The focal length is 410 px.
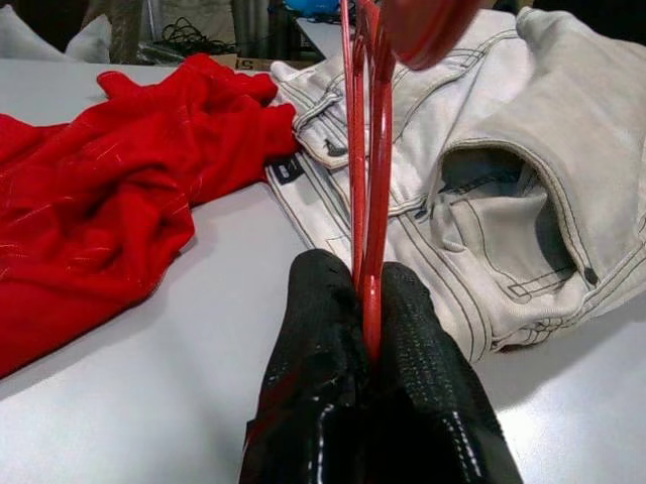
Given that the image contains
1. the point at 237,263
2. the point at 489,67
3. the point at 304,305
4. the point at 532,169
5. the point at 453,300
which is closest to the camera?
the point at 304,305

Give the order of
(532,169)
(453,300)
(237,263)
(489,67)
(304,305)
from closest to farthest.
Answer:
(304,305) < (453,300) < (532,169) < (237,263) < (489,67)

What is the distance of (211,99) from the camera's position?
38.1cm

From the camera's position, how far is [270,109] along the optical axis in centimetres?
34.7

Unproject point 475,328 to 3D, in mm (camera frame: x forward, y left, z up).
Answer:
(172, -66, -38)

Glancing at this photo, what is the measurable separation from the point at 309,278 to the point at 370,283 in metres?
0.011

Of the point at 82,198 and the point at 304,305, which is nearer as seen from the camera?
the point at 304,305

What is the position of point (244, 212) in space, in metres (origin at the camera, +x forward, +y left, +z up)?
(0.303, 0.056, 0.019)

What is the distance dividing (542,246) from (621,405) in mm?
81

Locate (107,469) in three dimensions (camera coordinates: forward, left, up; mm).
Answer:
(152, 79, -87)

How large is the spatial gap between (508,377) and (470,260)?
6.0 centimetres

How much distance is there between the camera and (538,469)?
0.162 meters

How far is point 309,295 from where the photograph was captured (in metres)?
0.071

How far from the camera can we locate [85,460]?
15.5cm

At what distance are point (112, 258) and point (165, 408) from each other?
0.099 metres

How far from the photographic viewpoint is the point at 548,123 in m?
0.229

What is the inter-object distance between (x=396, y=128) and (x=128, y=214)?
204 mm

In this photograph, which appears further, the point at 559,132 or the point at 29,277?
the point at 559,132

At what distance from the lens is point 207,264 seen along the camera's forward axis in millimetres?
251

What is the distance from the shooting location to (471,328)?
17.2 cm

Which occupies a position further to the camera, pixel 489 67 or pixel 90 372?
pixel 489 67

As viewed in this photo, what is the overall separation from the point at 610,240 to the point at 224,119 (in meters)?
0.278

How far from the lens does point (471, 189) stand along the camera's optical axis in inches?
10.00
